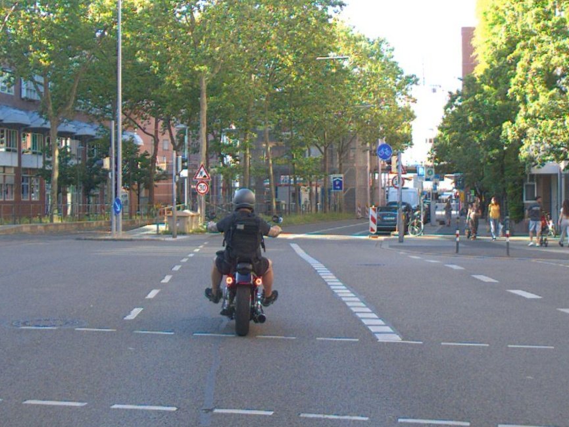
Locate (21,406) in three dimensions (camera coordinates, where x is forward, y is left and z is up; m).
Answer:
(7.83, 1.94, -1.35)

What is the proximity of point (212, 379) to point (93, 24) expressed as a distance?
180ft

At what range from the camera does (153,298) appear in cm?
1612

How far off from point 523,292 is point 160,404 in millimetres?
10441

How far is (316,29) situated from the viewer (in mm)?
57156

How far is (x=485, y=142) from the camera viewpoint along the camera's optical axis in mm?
40991

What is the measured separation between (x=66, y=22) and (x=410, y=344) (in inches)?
1741

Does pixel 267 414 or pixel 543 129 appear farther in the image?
pixel 543 129

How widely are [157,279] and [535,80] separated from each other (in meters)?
22.7

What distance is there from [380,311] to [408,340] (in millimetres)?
2818

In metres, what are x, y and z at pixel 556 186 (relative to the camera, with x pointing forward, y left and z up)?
(51.70, -13.23, 1.24)

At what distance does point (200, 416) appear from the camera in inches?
299

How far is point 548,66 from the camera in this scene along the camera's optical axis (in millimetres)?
41801

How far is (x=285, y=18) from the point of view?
50.7m

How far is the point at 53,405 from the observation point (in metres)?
7.90

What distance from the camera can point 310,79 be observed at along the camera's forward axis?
257ft

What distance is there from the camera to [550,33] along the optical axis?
38.6 meters

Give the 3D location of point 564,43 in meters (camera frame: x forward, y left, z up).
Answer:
(37.79, -9.98, 5.76)

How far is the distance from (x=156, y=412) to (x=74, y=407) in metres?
0.63
